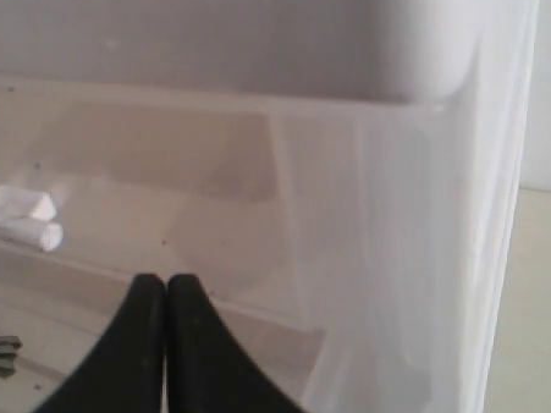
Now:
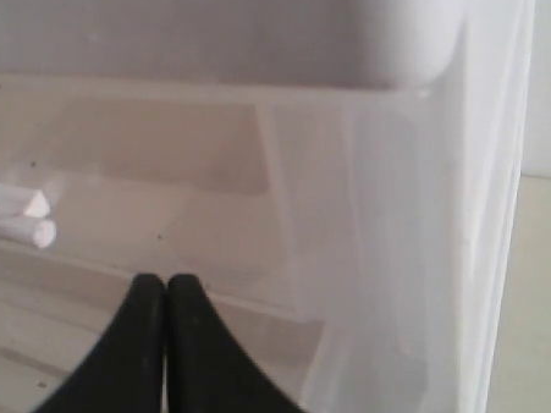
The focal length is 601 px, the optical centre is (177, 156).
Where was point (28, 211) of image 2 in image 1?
[35, 214]
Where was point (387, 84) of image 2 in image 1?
[403, 98]
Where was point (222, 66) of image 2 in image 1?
[239, 76]
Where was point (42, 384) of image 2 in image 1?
[38, 385]
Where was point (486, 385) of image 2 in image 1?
[483, 396]
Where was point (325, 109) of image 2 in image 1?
[338, 120]
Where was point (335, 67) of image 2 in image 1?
[352, 81]
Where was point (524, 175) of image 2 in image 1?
[523, 186]
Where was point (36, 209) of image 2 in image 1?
[42, 212]
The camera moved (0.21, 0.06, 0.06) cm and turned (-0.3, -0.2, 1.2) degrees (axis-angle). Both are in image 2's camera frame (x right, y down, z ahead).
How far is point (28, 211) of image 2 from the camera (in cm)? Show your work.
In image 1: (35, 214)
Lens distortion: small
Corrected for the turn = (35, 214) rotated by (0.3, 0.2, -1.2) degrees = (38, 214)
Parallax in x = 38 - 28 = 10 px
Pixels from centre = 38 - 177 = -139 px
Depth = (focal length * move right - pixels from centre * move ahead) / parallax = (601 * 0.21 - (-139) * 0.06) / 10 = (126.21 - (-8.34)) / 10 = 134.55 / 10 = 13.5 cm
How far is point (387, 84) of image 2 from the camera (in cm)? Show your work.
In image 1: (403, 98)
Lens distortion: small
Corrected for the turn = (403, 98) rotated by (0.3, 0.2, -1.2) degrees = (404, 90)
Parallax in x = 404 - 387 = 17 px
Pixels from centre = 404 - 177 = 227 px
Depth = (focal length * move right - pixels from centre * move ahead) / parallax = (601 * 0.21 - 227 * 0.06) / 17 = (126.21 - 13.62) / 17 = 112.59 / 17 = 6.6 cm
